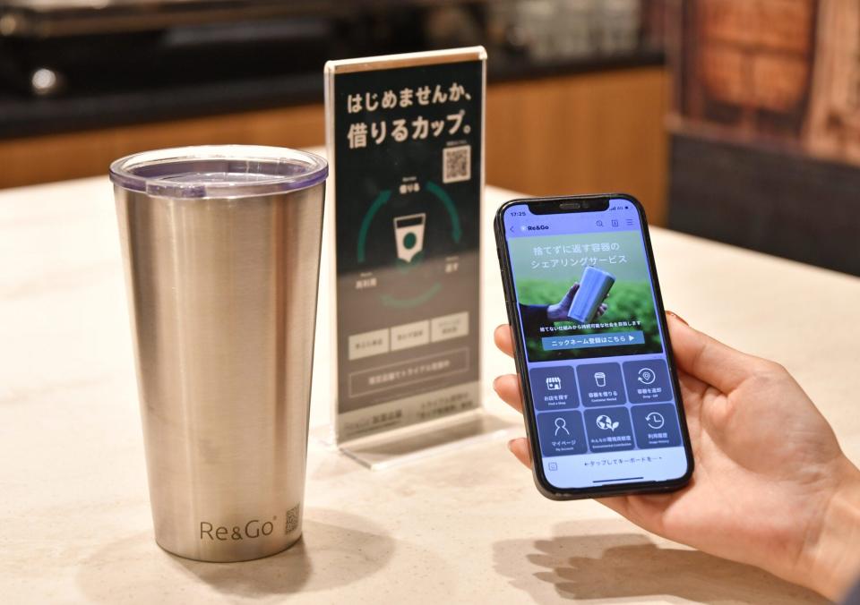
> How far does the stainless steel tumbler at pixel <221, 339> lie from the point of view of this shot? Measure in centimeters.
77.1 cm
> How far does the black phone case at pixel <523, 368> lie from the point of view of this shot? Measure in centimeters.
83.1 cm
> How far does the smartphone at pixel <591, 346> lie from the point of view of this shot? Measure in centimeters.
84.0 cm
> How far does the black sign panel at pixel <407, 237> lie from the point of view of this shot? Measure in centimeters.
94.1 cm
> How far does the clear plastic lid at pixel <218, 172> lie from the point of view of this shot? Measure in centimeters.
82.1 cm
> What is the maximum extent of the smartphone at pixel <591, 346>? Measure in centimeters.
14.2 cm
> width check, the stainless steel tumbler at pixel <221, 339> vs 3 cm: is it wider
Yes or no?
Yes
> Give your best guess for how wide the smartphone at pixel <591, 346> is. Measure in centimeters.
7.3 cm
